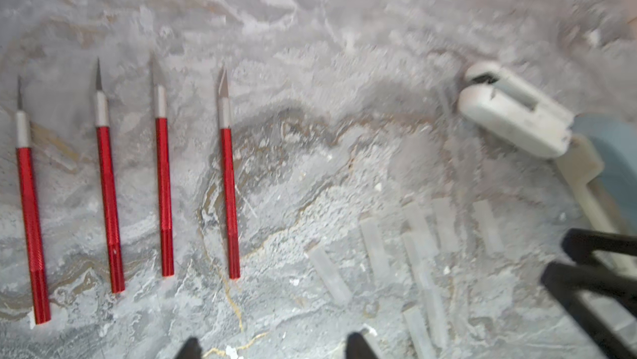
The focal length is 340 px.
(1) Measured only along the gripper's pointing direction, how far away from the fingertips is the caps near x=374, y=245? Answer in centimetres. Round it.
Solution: 14 cm.
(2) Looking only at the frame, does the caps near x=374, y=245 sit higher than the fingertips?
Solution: Yes.
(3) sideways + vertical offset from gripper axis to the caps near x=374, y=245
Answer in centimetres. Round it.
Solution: 8 cm right, then 8 cm down.
